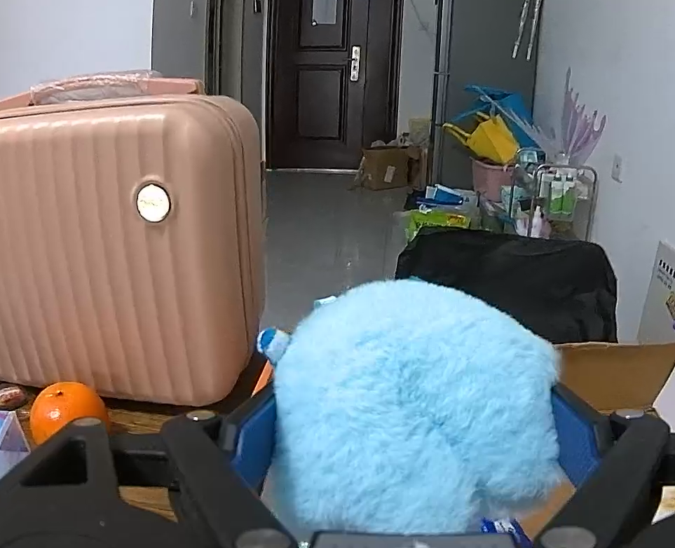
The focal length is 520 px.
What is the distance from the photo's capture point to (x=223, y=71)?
11.760 feet

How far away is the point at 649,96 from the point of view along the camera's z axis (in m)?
1.331

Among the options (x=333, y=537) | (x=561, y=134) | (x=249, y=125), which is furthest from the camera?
(x=561, y=134)

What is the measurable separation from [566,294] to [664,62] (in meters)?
0.803

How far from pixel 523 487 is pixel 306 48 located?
463.6cm

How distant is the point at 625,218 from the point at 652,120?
0.354 meters

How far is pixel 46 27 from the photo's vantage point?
89.31 inches

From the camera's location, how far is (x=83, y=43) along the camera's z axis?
7.545ft

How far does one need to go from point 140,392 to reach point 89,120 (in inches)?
8.19

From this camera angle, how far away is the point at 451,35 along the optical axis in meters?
2.561

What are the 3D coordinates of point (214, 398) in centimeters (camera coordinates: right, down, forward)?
(-9.7, 9.5, 39.2)

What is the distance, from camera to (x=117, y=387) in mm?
392

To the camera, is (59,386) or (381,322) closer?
(381,322)

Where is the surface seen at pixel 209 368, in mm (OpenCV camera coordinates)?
(-96, 70, 378)

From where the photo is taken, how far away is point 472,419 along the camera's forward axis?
121mm

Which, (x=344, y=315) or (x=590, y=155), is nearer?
(x=344, y=315)

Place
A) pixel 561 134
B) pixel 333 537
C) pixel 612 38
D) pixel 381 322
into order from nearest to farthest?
pixel 333 537
pixel 381 322
pixel 612 38
pixel 561 134

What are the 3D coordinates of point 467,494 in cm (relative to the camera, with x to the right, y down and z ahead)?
(2.9, 5.3, 11.4)

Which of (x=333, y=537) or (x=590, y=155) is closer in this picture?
(x=333, y=537)

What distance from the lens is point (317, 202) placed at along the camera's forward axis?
3820mm

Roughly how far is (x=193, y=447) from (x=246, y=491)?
1.9cm

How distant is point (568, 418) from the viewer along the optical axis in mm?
114

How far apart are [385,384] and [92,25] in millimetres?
2803
